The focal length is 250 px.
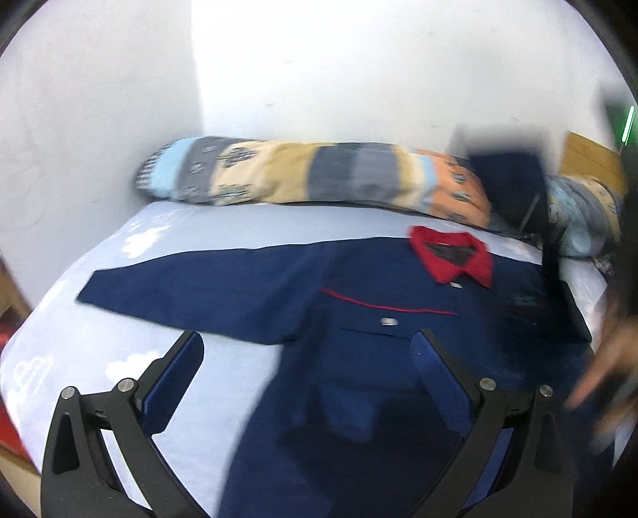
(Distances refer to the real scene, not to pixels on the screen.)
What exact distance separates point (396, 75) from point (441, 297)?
37.80 inches

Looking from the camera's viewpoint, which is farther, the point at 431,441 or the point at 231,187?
the point at 231,187

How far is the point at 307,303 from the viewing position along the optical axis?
30.3 centimetres

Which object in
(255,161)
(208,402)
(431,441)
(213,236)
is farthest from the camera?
(255,161)

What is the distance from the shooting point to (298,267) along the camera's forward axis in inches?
14.52

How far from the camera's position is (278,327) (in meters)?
0.280

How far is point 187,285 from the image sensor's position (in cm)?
36.1

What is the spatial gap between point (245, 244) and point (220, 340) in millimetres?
227

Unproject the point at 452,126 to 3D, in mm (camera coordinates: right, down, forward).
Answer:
(643, -596, 831)

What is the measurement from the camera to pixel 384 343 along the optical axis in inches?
10.28

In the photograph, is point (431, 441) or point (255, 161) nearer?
point (431, 441)

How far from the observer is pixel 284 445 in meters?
0.170

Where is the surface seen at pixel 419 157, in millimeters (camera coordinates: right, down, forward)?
(291, -270, 554)

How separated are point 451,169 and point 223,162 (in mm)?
626

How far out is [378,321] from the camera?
289mm

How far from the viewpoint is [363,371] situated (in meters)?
0.233

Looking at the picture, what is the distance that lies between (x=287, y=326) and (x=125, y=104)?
90.8 cm

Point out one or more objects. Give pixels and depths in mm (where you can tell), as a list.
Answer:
- light blue sheet (100, 339)
- long patchwork bolster (311, 175): 586 mm
- large navy work shirt (359, 343): 264 mm
- red collar (451, 255): 388 mm
- wooden headboard (590, 155)
